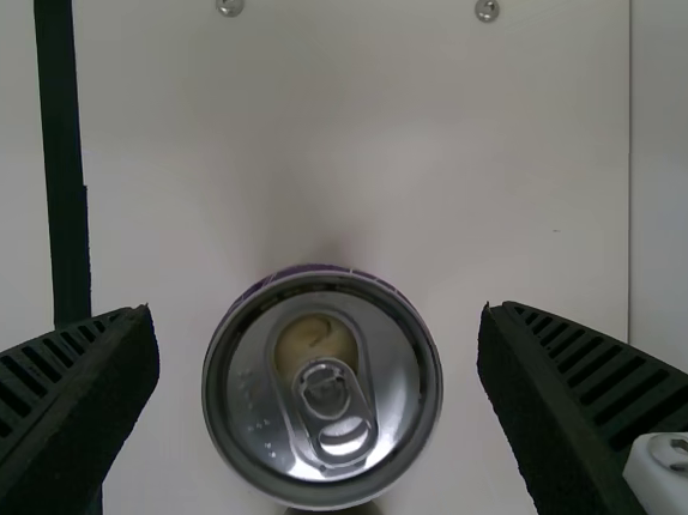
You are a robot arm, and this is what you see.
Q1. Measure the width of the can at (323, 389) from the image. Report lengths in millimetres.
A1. 55 mm

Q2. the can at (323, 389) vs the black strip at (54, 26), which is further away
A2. the black strip

